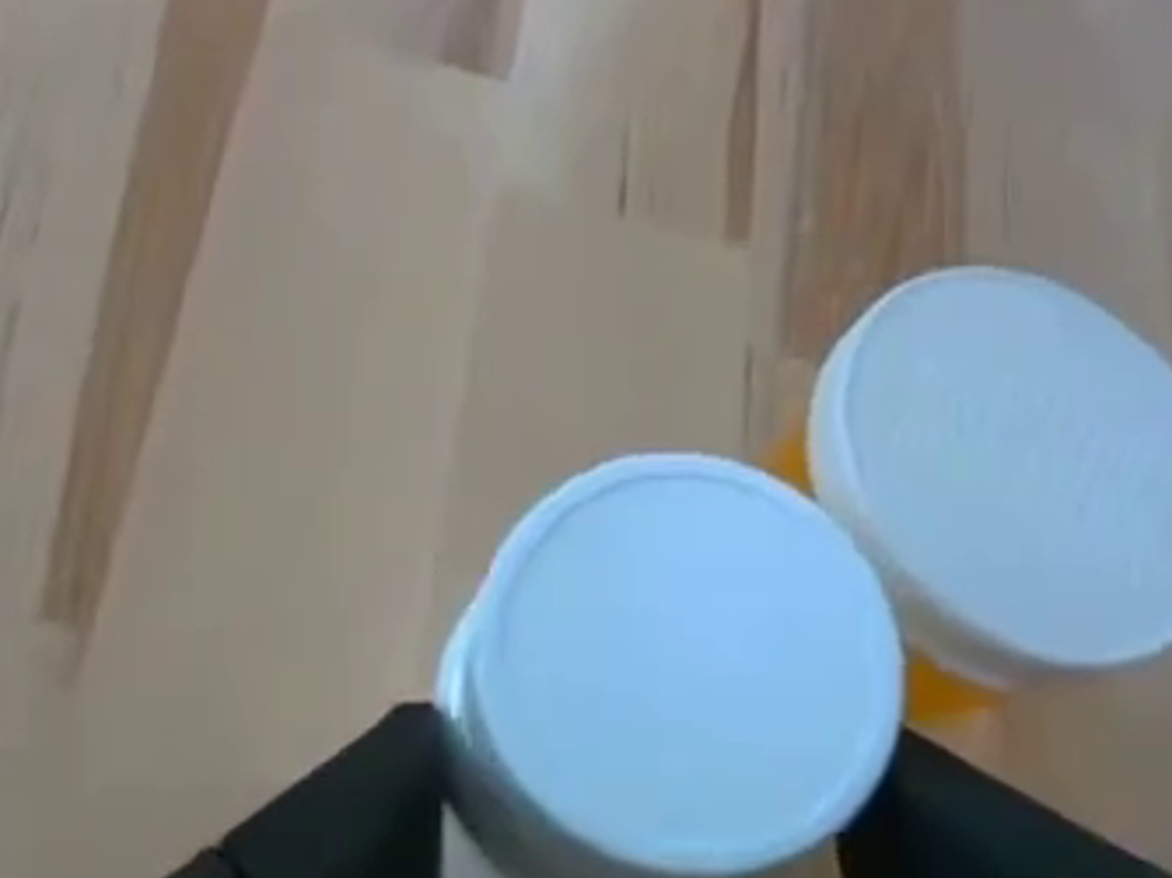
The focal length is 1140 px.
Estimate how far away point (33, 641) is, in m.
0.148
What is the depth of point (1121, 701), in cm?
18.4
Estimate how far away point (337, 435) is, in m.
0.169
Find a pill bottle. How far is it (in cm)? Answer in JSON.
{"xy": [673, 652], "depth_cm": 9.0}
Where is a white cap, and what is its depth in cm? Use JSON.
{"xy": [1016, 456], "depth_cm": 11.2}
